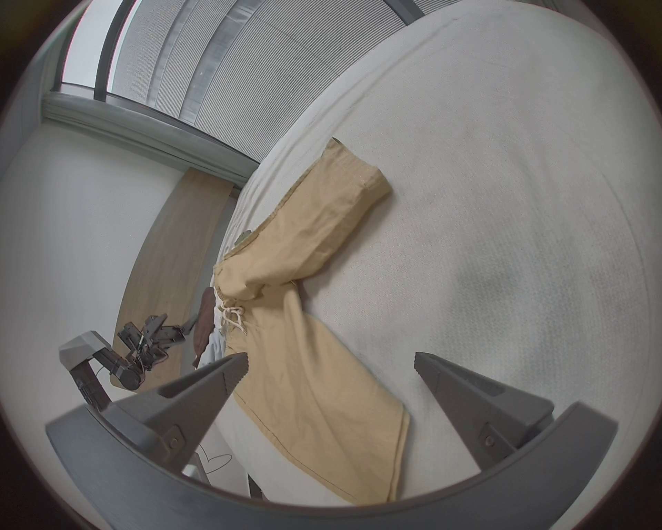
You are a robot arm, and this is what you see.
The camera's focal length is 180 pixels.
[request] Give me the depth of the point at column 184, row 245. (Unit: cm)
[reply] 89.6
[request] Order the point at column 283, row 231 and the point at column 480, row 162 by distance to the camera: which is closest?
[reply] point at column 480, row 162
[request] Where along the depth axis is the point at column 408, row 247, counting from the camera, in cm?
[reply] 13.9
